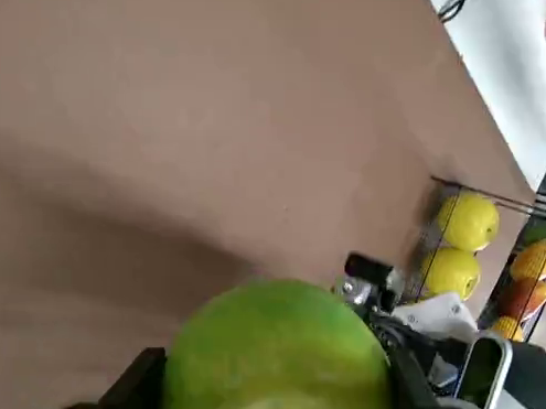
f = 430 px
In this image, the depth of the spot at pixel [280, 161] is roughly 0.555 m.
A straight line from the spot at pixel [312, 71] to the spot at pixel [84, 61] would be 0.271 m long.
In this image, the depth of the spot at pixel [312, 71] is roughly 0.546 m.
